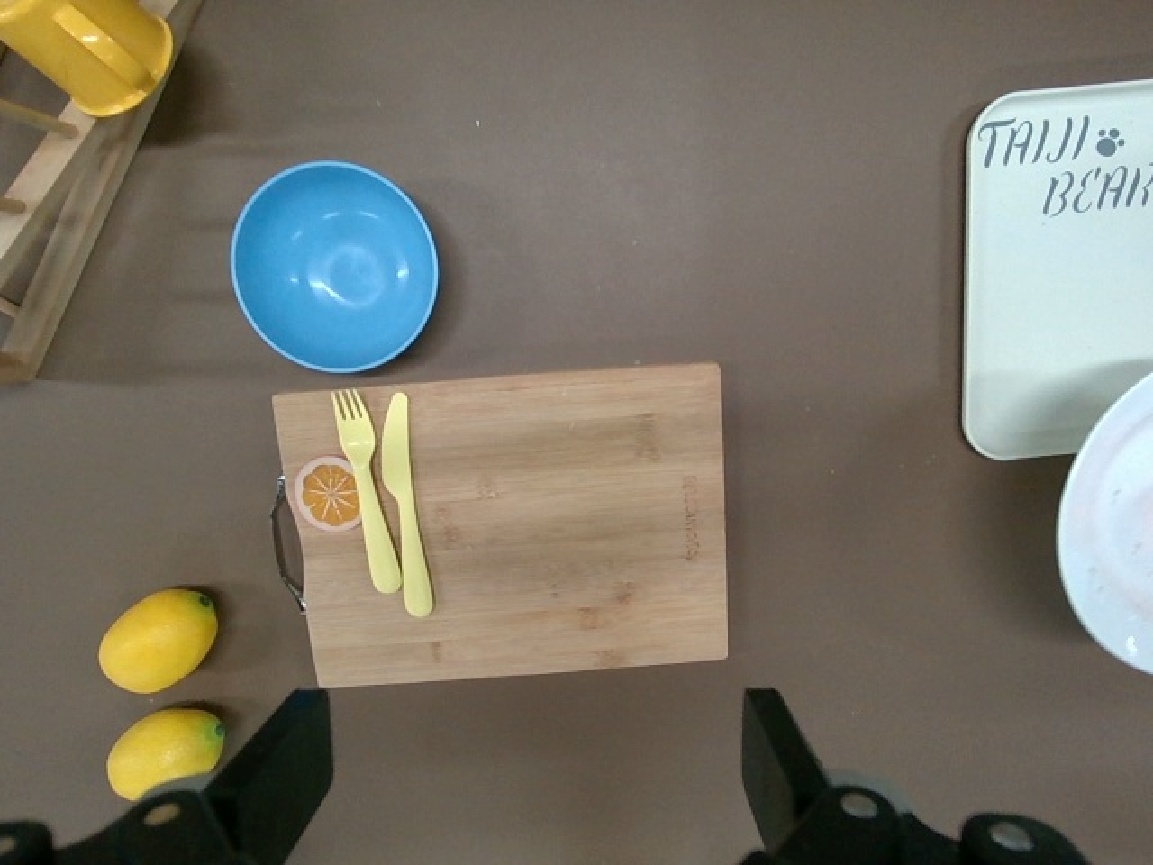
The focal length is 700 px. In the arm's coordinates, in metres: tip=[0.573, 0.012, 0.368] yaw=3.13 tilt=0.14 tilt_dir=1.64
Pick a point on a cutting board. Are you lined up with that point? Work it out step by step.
Cutting board: pixel (570, 487)
Where the gripper would land: (562, 415)
Offset right in the image ≈ 0.005 m
Offset up in the image ≈ -0.054 m
Image right, in the arm's axes = (cos(yaw), sin(yaw)) = (cos(3.13), sin(3.13)) = (-1.000, 0.012)
Image up, in the arm's axes = (-sin(yaw), cos(yaw)) = (-0.012, -1.000)
Move = offset right * image right + offset up * image up = 0.005 * (-1.000, 0.012) + (-0.054) * (-0.012, -1.000) = (-0.004, 0.054) m
Goal = tip + move = (0.573, 0.012) + (-0.004, 0.054) = (0.569, 0.066) m
Distance to move = sqrt((-0.004)^2 + 0.054^2) = 0.054 m
Lined up (within 0.02 m)? 0.054 >= 0.02, so no
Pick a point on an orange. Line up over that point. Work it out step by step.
Orange: pixel (326, 500)
Where the gripper would land: (562, 415)
Offset right in the image ≈ -0.176 m
Offset up in the image ≈ -0.059 m
Image right, in the arm's axes = (cos(yaw), sin(yaw)) = (cos(3.13), sin(3.13)) = (-1.000, 0.012)
Image up, in the arm's axes = (-sin(yaw), cos(yaw)) = (-0.012, -1.000)
Move = offset right * image right + offset up * image up = -0.176 * (-1.000, 0.012) + (-0.059) * (-0.012, -1.000) = (0.177, 0.057) m
Goal = tip + move = (0.573, 0.012) + (0.177, 0.057) = (0.750, 0.069) m
Distance to move = sqrt(0.177^2 + 0.057^2) = 0.186 m
Lined up to begin with (within 0.02 m)? 0.186 >= 0.02, so no
